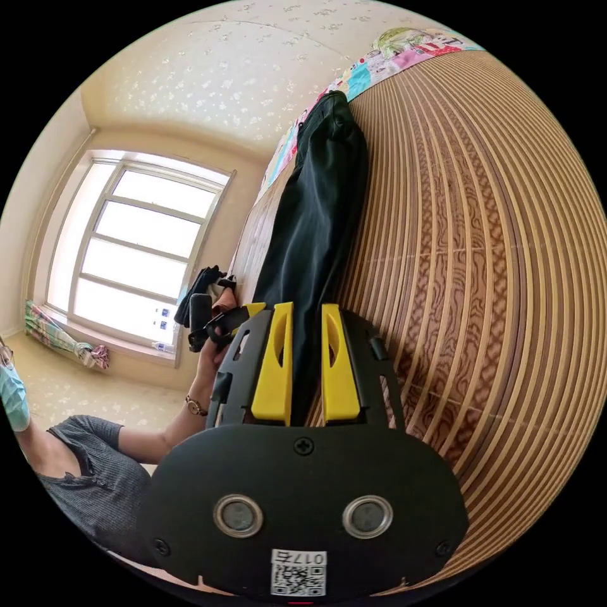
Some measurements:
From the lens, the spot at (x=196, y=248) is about 1.62 m away.
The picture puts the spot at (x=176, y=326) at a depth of 1.61 m.
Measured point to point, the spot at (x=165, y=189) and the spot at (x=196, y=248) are 1.01 m apart.
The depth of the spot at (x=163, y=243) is 1.54 m.
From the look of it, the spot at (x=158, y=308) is 1.54 m from the camera.
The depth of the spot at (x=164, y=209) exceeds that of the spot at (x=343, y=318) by 1.40 m.
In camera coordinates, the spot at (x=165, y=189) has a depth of 1.48 m.
